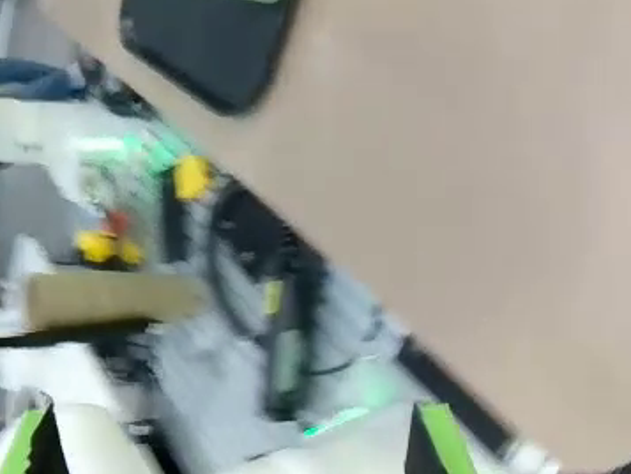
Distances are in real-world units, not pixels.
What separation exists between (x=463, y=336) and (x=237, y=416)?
497 millimetres

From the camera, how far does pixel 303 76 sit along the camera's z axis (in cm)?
54.3

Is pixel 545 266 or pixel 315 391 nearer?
pixel 545 266

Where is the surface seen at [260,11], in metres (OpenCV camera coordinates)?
(-0.048, -0.214, 0.582)

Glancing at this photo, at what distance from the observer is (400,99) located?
0.465 metres

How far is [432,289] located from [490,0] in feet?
0.665

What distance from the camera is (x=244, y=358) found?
2.738ft

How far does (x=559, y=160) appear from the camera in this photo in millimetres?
376

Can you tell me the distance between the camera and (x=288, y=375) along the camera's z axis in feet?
2.349

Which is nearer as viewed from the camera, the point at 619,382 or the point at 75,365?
the point at 619,382

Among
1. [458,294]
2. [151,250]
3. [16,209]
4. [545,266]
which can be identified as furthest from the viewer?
[16,209]

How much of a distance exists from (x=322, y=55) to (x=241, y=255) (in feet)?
1.185

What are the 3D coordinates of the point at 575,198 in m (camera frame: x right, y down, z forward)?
(0.158, -0.023, 0.368)

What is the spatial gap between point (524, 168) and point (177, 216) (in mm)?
647

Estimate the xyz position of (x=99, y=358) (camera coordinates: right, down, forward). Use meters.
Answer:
(-0.380, 0.217, 1.080)

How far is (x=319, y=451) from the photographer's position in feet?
1.724

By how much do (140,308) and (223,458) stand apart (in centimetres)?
24.4

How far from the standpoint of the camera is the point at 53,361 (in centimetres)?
116.1

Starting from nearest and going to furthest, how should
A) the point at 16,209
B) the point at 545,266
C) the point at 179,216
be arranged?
the point at 545,266 → the point at 179,216 → the point at 16,209

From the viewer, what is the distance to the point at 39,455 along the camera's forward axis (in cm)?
11.5

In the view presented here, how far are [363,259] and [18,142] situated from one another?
28.22 inches

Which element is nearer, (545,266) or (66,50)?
(545,266)

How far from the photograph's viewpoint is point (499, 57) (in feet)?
1.322
